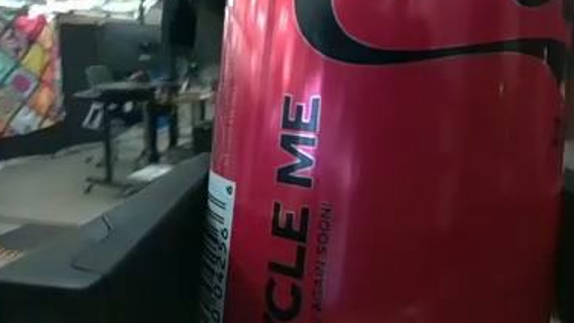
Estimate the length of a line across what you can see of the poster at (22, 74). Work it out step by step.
Real size ≈ 118.0 cm
Edge pixels: (16, 17), (28, 132)
Size in the image = √((28 - 16)² + (132 - 17)²) = 116 px
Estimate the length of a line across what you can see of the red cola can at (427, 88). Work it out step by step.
Real size ≈ 5.7 cm
Edge pixels: (221, 75), (561, 97)
Size in the image = √((561 - 221)² + (97 - 75)²) = 341 px
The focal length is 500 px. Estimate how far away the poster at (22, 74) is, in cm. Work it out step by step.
Depth = focal length · real size / size in the image = 500 · 118.0 / 116 = 508.6 cm
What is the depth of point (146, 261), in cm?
6.9
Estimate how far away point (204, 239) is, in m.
0.088
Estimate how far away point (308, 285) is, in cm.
7.1
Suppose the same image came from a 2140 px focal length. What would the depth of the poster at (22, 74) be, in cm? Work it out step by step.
Depth = focal length · real size / size in the image = 2140 · 118.0 / 116 = 2176.9 cm
